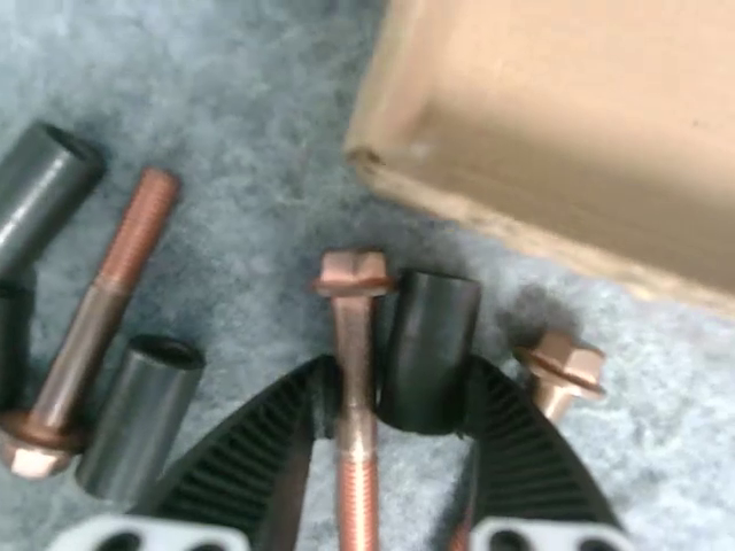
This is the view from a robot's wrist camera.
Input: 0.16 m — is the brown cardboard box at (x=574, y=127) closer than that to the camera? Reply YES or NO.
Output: YES
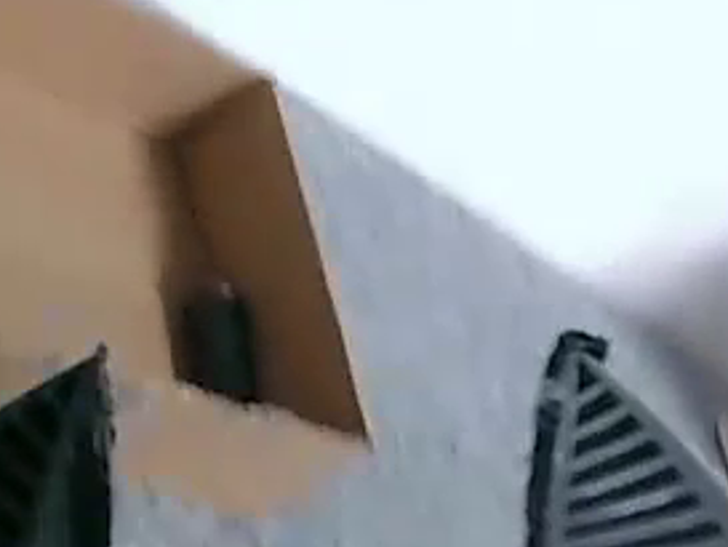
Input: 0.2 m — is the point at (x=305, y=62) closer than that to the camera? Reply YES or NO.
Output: NO
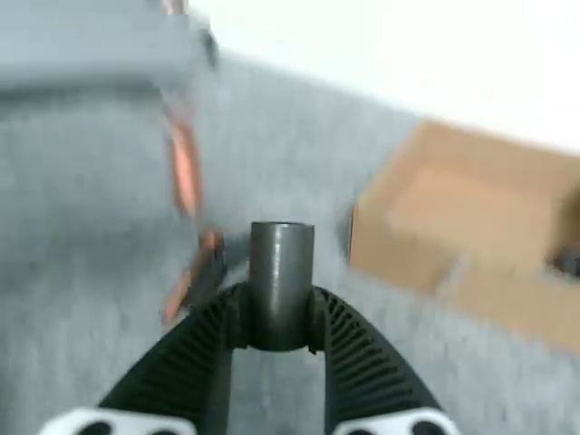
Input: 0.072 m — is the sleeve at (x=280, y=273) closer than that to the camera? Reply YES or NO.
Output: NO
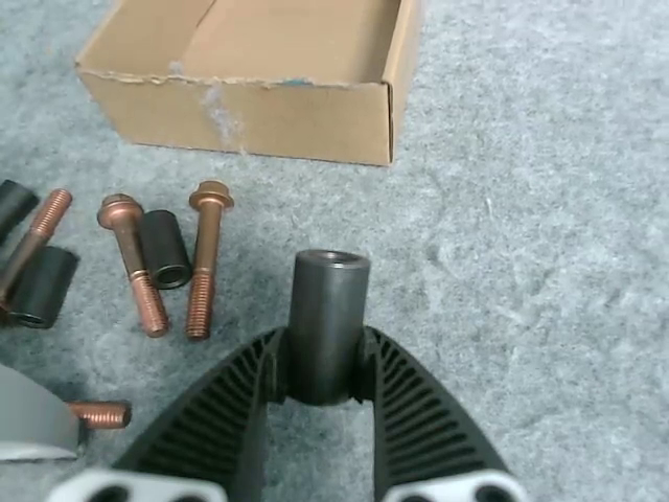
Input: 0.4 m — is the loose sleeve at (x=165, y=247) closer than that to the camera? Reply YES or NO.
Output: YES
